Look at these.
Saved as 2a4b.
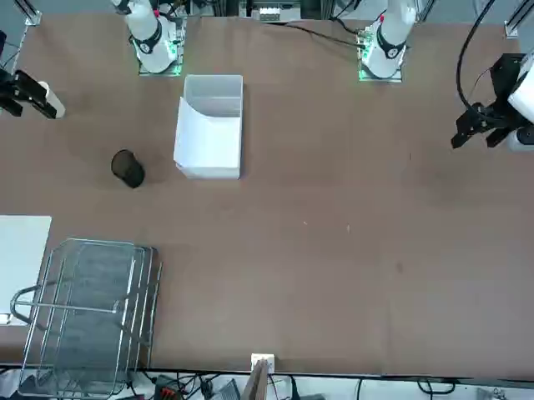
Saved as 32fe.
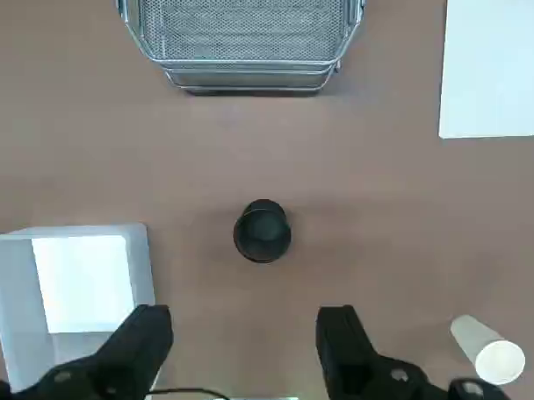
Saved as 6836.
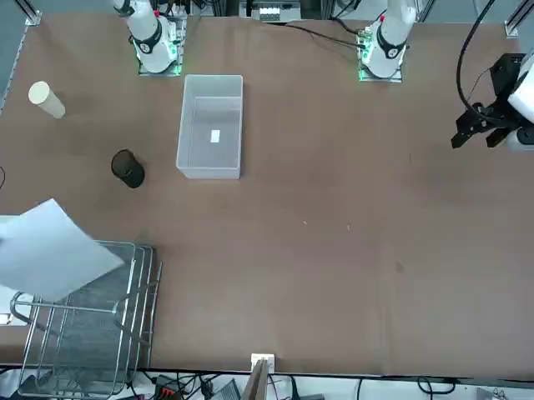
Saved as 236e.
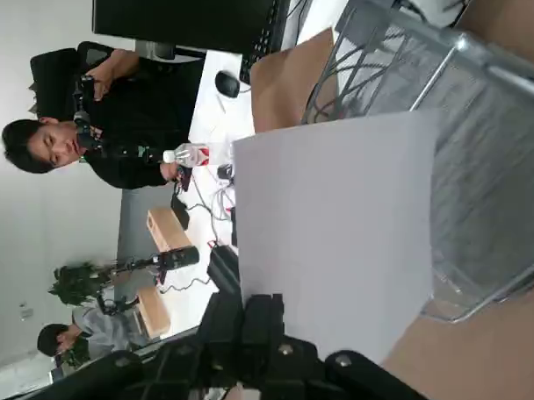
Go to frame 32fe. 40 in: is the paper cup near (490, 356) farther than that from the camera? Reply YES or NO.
NO
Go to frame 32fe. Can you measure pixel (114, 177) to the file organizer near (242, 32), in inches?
Around 13.3 in, point to point.
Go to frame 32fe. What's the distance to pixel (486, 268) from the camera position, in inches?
The camera is 24.8 in from pixel (486, 268).
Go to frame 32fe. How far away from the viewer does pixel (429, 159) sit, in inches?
Maybe 23.4 in.
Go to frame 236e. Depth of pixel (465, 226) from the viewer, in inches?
It's roughly 15.4 in from the lens.
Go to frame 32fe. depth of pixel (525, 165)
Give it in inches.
23.4 in.
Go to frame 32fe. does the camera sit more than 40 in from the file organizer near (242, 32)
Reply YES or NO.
NO
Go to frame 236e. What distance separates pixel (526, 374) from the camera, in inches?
Around 19.6 in.
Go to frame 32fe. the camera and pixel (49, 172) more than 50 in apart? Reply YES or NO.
NO
